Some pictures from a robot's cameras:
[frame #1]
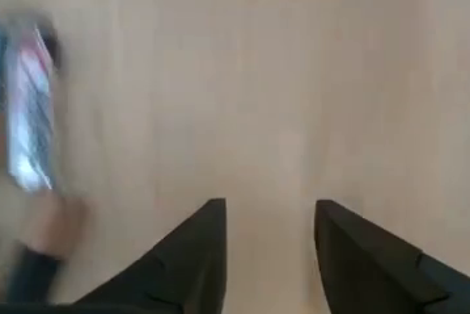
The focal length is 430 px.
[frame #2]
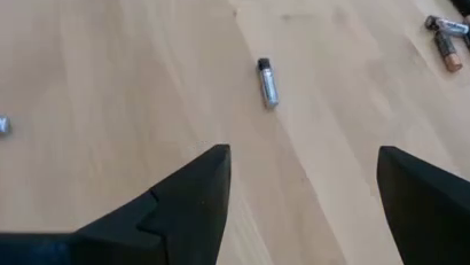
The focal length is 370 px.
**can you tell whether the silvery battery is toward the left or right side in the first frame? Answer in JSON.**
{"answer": "left"}

